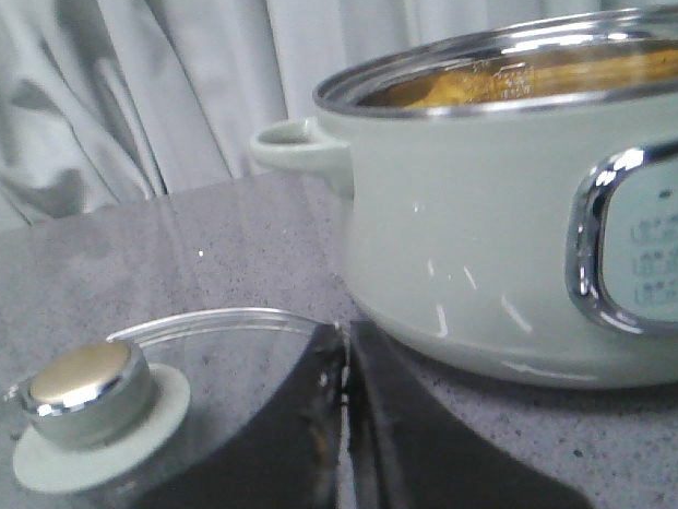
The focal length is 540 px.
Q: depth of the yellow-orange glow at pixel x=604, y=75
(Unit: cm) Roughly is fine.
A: About 34 cm
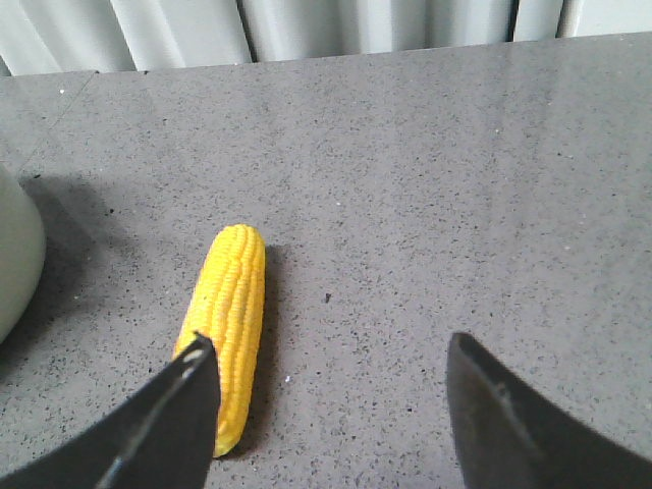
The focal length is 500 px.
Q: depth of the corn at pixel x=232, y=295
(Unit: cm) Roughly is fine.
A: About 31 cm
